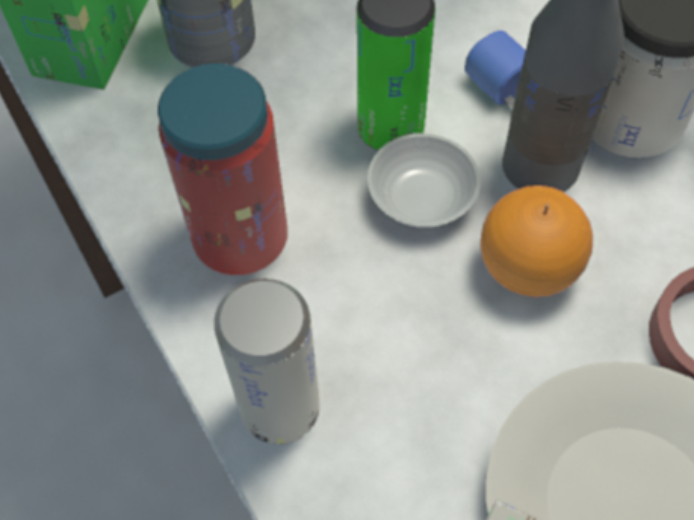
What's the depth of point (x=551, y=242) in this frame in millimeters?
606 mm
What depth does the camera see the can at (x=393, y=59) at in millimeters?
631 mm
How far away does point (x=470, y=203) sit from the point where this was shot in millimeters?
672 mm
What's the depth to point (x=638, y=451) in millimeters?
598 mm
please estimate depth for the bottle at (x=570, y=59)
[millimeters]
580 mm
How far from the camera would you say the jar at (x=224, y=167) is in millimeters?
557 mm
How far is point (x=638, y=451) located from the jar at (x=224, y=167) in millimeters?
318 mm
